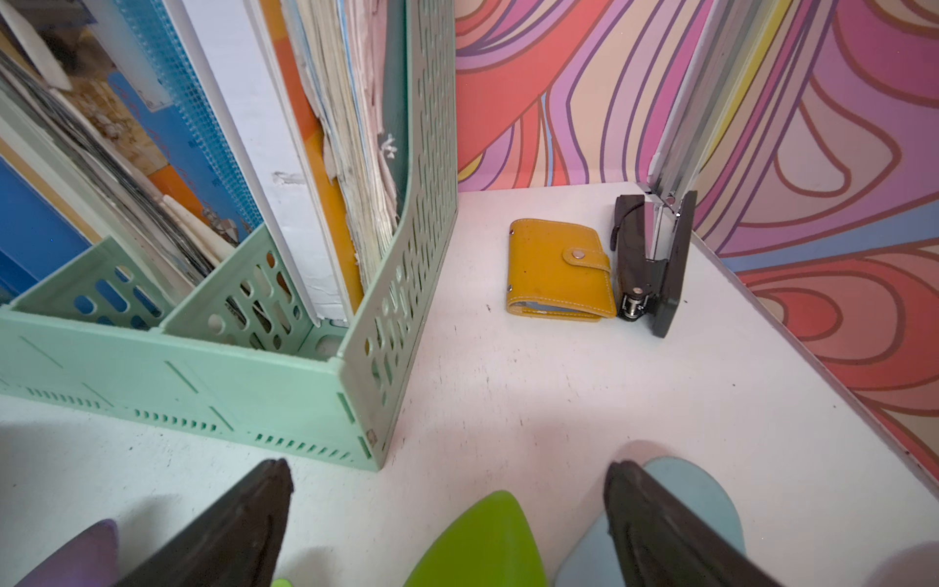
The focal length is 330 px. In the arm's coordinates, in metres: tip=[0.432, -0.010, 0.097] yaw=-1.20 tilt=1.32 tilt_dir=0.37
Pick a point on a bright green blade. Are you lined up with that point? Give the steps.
Bright green blade: at (478, 543)
Going straight down, the gripper lands at: (457, 558)
Error right in the image ≈ 0.009 m
Error up in the image ≈ 0.005 m
Image right, in the arm's axes = (cos(yaw), sin(yaw)) = (cos(-1.20), sin(-1.20)) = (0.362, -0.932)
Image up, in the arm's axes = (-sin(yaw), cos(yaw)) = (0.932, 0.362)
Move = error right × image right + error up × image up = 0.009 × (0.362, -0.932) + 0.005 × (0.932, 0.362) = (0.008, -0.007) m
New position = tip + move = (0.432, -0.010) + (0.008, -0.007) = (0.440, -0.017) m
Distance to move = √(0.008² + (-0.007)²) = 0.011 m
Lined up (within 0.02 m)? 0.011 < 0.02, so yes
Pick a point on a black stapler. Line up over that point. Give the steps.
Black stapler: at (650, 264)
Going straight down, the gripper lands at: (457, 558)
Error right in the image ≈ 0.162 m
Error up in the image ≈ 0.186 m
Image right, in the arm's axes = (cos(yaw), sin(yaw)) = (cos(-1.20), sin(-1.20)) = (0.362, -0.932)
Image up, in the arm's axes = (-sin(yaw), cos(yaw)) = (0.932, 0.362)
Move = error right × image right + error up × image up = 0.162 × (0.362, -0.932) + 0.186 × (0.932, 0.362) = (0.232, -0.084) m
New position = tip + move = (0.432, -0.010) + (0.232, -0.084) = (0.664, -0.094) m
Distance to move = √(0.232² + (-0.084)²) = 0.247 m
Already lined up (within 0.02 m)? 0.247 ≥ 0.02, so no
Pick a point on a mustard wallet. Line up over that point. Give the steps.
Mustard wallet: at (559, 270)
Going straight down, the gripper lands at: (457, 558)
Error right in the image ≈ 0.087 m
Error up in the image ≈ 0.187 m
Image right, in the arm's axes = (cos(yaw), sin(yaw)) = (cos(-1.20), sin(-1.20)) = (0.362, -0.932)
Image up, in the arm's axes = (-sin(yaw), cos(yaw)) = (0.932, 0.362)
Move = error right × image right + error up × image up = 0.087 × (0.362, -0.932) + 0.187 × (0.932, 0.362) = (0.206, -0.013) m
New position = tip + move = (0.432, -0.010) + (0.206, -0.013) = (0.638, -0.023) m
Distance to move = √(0.206² + (-0.013)²) = 0.206 m
Already lined up (within 0.02 m)? 0.206 ≥ 0.02, so no
